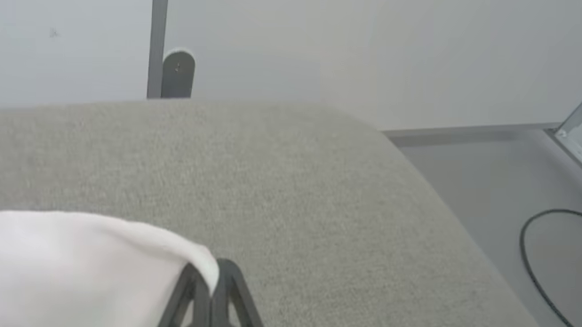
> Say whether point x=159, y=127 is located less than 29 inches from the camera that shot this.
Yes
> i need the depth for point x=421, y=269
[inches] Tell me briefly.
11 inches or so.
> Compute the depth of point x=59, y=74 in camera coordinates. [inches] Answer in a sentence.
That's 17 inches.
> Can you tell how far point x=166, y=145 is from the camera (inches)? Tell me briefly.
Maybe 12 inches.
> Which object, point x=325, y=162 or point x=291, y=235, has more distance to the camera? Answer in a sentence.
Point x=325, y=162 is the more distant one.
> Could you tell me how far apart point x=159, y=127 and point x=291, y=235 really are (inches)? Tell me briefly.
Approximately 5 inches.
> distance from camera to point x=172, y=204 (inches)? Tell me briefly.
10 inches.
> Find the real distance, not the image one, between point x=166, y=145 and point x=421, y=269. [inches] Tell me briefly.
Roughly 7 inches.
